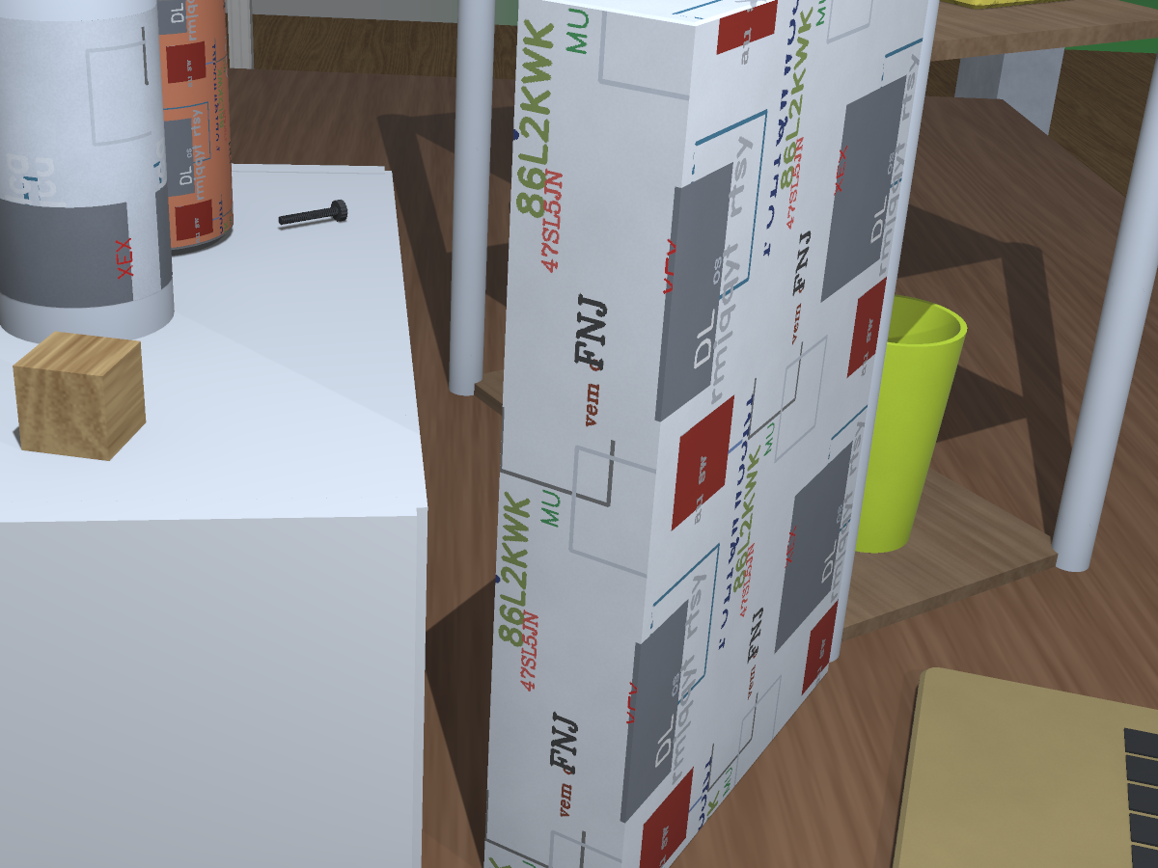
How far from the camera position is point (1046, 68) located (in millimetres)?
2212

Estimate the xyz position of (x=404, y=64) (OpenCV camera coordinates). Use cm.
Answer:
(-47.5, -100.8, 432.5)

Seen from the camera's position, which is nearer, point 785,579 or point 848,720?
point 785,579

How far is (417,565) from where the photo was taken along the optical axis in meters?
0.49

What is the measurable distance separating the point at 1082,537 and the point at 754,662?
0.854ft

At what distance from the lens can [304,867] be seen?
0.52 m

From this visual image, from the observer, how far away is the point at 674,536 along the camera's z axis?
495mm

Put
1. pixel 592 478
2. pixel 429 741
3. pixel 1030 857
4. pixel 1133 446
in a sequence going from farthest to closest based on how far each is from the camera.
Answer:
1. pixel 1133 446
2. pixel 429 741
3. pixel 1030 857
4. pixel 592 478

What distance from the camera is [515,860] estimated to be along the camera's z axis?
1.833 ft

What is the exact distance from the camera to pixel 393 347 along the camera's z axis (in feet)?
1.93

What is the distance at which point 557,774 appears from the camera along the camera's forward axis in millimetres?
534

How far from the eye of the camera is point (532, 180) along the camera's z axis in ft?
1.49

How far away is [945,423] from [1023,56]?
55.81 inches

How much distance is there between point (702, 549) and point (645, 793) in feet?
0.28

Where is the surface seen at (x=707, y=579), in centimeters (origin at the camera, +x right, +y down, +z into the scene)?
(4.3, 4.9, 53.2)

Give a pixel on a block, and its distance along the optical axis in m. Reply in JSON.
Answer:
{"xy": [80, 395], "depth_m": 0.484}

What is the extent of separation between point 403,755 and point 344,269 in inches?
9.08

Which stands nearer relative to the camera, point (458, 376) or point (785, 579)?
point (785, 579)
